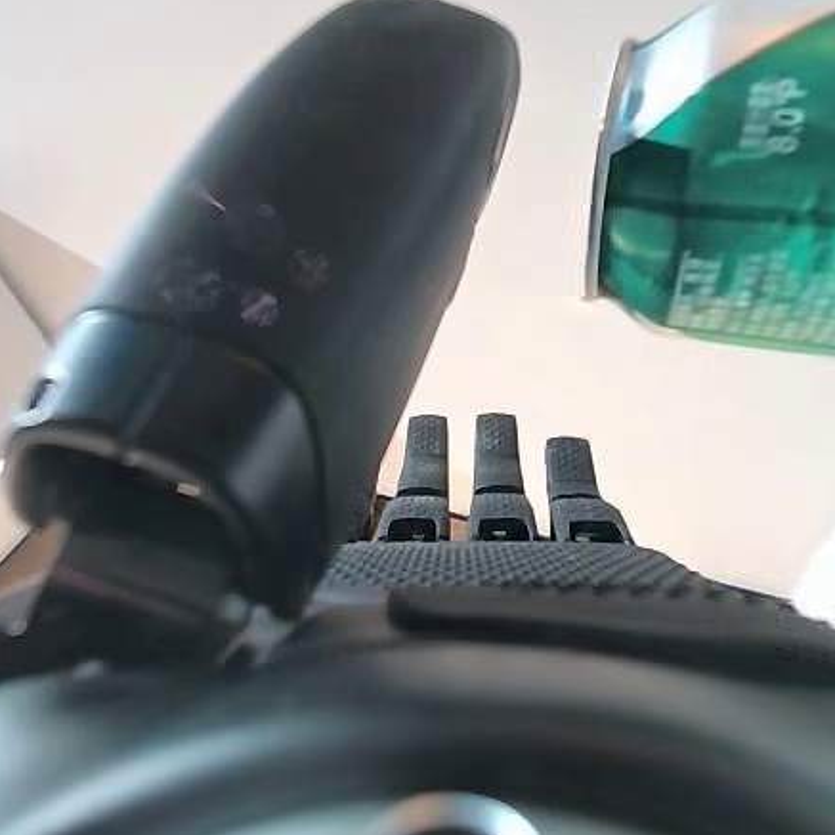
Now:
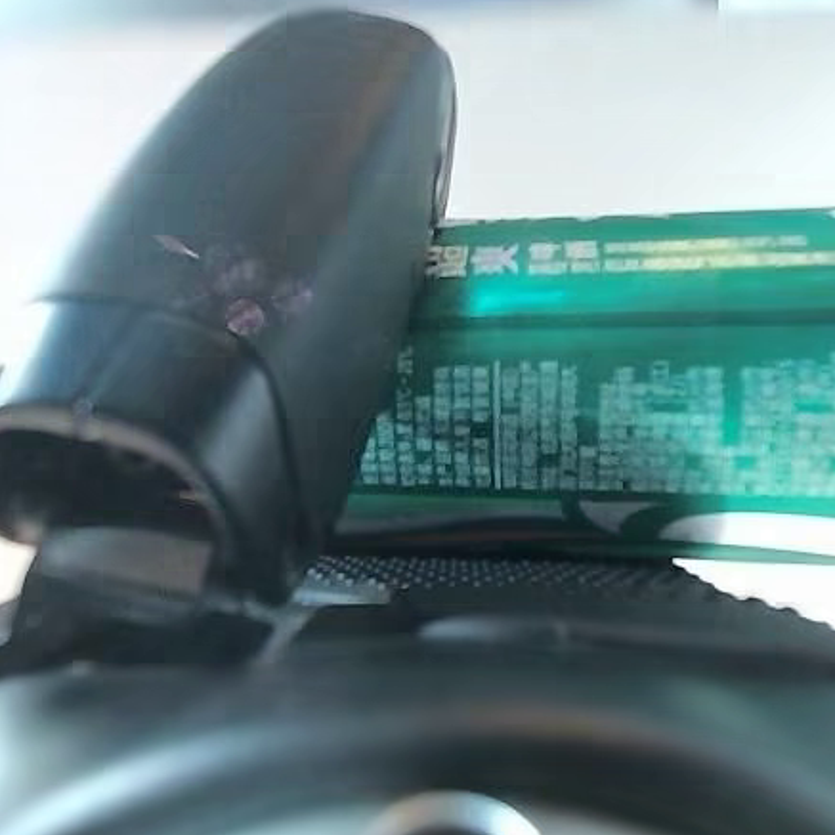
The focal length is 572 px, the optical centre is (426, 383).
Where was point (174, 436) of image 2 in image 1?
on the gripper
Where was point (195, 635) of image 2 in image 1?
on the gripper
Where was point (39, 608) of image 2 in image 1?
on the gripper
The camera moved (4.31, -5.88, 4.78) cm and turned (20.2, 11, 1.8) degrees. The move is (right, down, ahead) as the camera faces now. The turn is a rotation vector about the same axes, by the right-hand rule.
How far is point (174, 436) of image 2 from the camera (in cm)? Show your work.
Match in image 1: it moves with the camera, so can't triangulate
Depth by eye ≈ 4.7 cm
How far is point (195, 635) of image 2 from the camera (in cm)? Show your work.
Match in image 1: it moves with the camera, so can't triangulate
Depth by eye ≈ 5.2 cm
